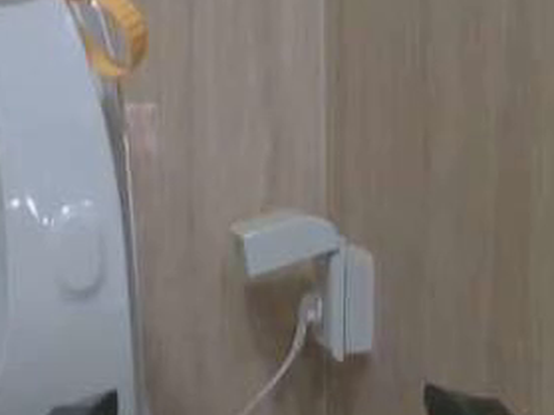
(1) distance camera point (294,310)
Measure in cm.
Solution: About 83.1 cm
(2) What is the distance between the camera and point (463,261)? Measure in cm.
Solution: About 62.1 cm
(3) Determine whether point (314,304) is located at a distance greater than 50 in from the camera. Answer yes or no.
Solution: No
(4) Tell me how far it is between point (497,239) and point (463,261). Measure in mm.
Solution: About 56 mm
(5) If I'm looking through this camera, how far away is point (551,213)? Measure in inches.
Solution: About 19.9 in
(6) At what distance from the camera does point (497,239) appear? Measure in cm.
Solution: About 57.0 cm
